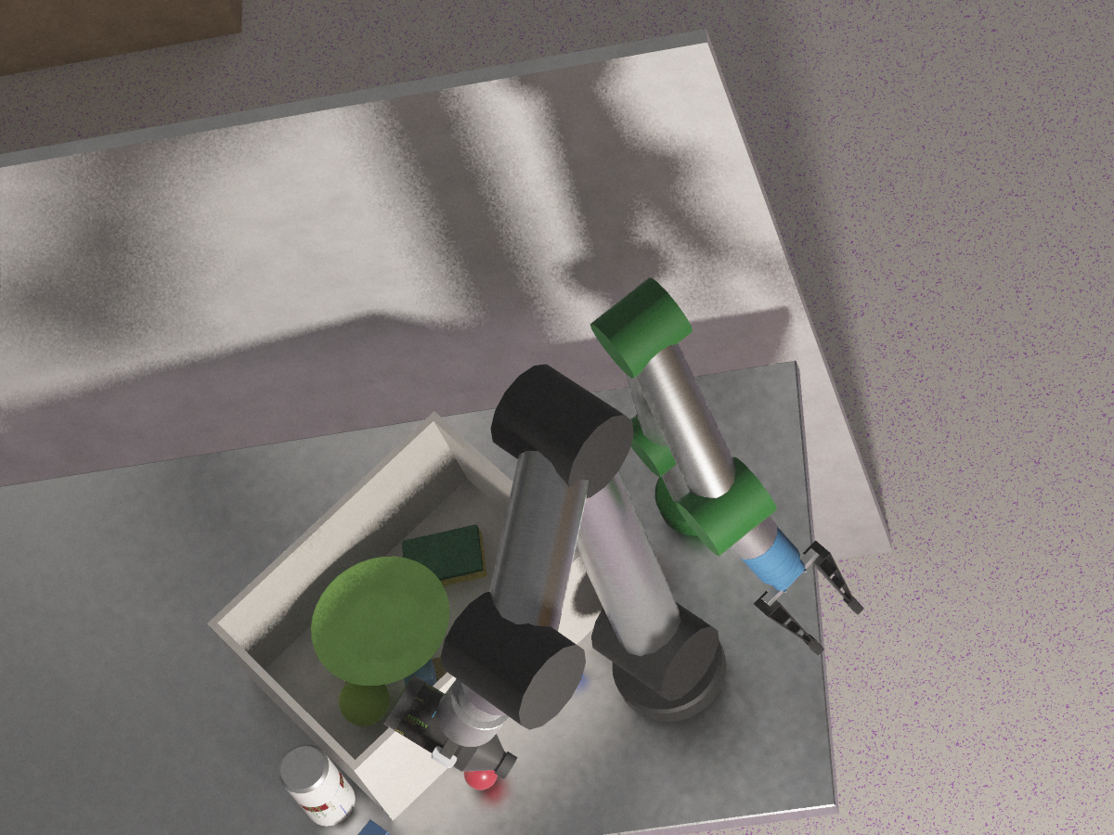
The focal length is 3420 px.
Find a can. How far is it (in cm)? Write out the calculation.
Location: (317, 785)
Opposite edges: (297, 801), (336, 768)
Apparent size = √((336 - 297)² + (801 - 768)²) = 51 px
Real size ≈ 6.4 cm
Depth = focal length · real size / apparent size = 3420 · 6.4 / 51 = 429.2 cm
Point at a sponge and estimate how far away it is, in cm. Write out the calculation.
Location: (449, 554)
Opposite edges: (439, 532), (451, 584)
Apparent size = √((451 - 439)² + (584 - 532)²) = 53 px
Real size ≈ 7.3 cm
Depth = focal length · real size / apparent size = 3420 · 7.3 / 53 = 471.1 cm
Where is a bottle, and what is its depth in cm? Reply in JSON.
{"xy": [429, 734], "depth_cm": 395.6}
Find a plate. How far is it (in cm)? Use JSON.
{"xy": [380, 621], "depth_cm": 440.1}
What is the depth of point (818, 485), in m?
5.072
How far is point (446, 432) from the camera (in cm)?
440.5
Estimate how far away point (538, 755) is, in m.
4.345
